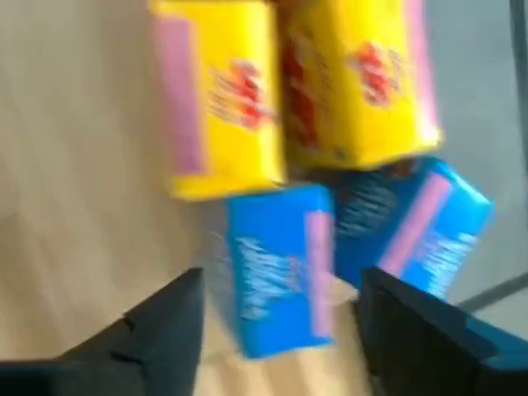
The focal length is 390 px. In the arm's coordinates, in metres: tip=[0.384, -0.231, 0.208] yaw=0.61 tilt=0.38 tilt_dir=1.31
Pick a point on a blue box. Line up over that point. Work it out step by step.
Blue box: at (274, 283)
Where the gripper would land: (244, 250)
Gap right in the picture ≈ 0.013 m
Gap up in the picture ≈ -0.014 m
Picture right, in the arm's axes = (cos(yaw), sin(yaw)) = (cos(0.61), sin(0.61)) = (0.820, 0.573)
Picture up, in the arm's axes = (-sin(yaw), cos(yaw)) = (-0.573, 0.820)
Move = gap right × picture right + gap up × picture up = 0.013 × (0.820, 0.573) + (-0.014) × (-0.573, 0.820) = (0.019, -0.004) m
New position = tip + move = (0.384, -0.231) + (0.019, -0.004) = (0.403, -0.235) m
Distance to move = √(0.019² + (-0.004)²) = 0.019 m
Lined up before moving (within 0.02 m)? 0.019 < 0.02, so yes
